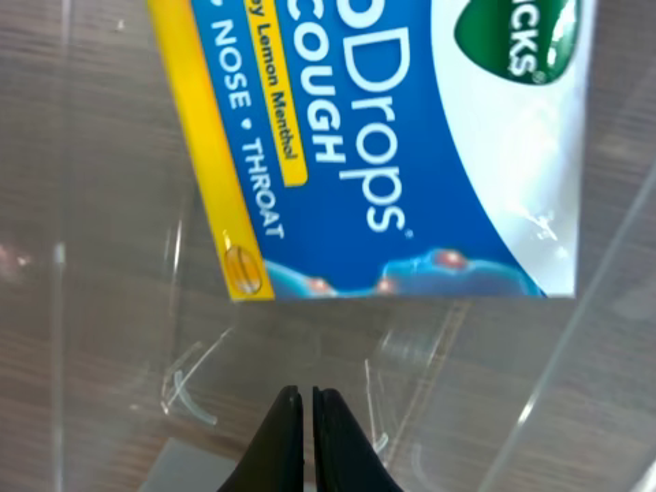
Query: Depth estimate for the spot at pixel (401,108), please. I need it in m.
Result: 0.089 m
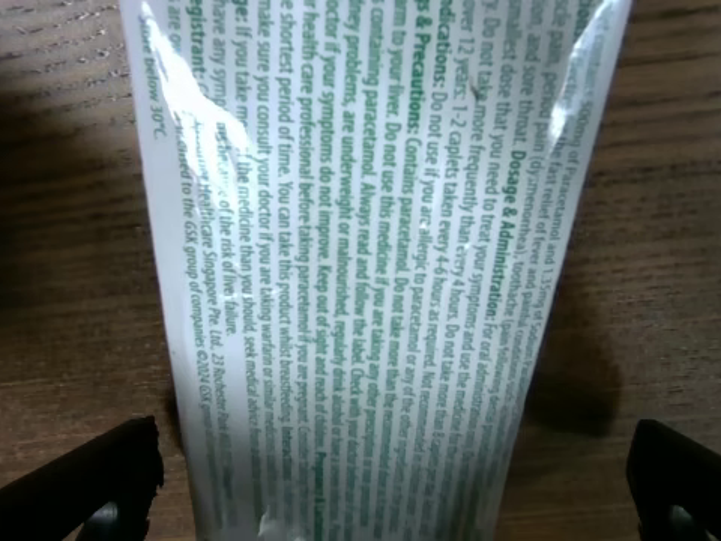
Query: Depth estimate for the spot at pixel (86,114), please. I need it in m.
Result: 0.080 m
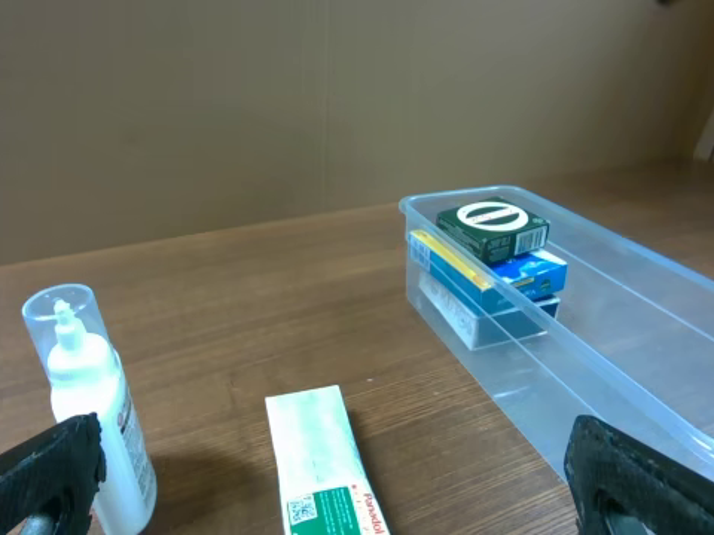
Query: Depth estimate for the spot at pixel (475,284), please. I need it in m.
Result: 0.344 m
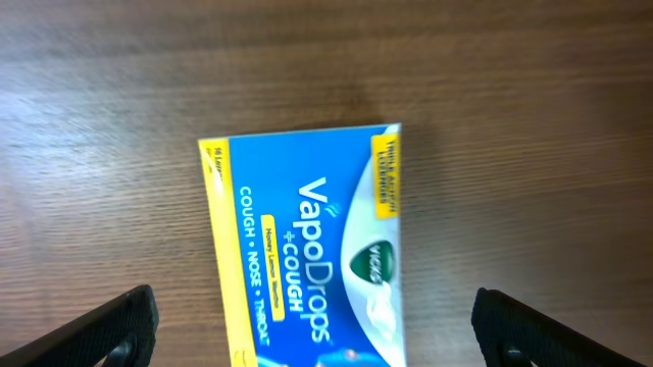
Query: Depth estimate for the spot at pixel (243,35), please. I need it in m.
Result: 0.153 m
